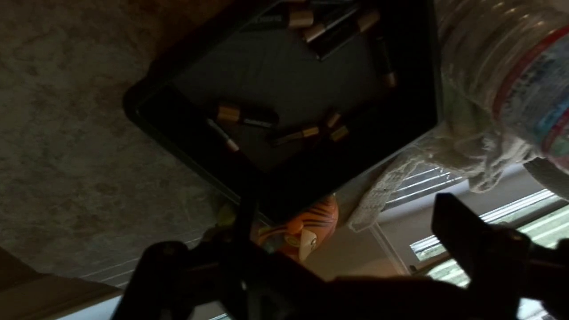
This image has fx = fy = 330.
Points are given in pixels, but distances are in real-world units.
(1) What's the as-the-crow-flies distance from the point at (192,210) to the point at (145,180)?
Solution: Somewhere around 2.5 inches.
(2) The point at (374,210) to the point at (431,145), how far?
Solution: Straight line: 6.2 inches.
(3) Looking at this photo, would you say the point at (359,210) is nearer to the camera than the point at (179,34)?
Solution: nope
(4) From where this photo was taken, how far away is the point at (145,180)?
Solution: The camera is 10.3 inches from the point at (145,180).
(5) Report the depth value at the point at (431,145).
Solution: It's roughly 11.5 inches from the lens.
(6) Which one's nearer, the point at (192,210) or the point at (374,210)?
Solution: The point at (192,210) is closer.
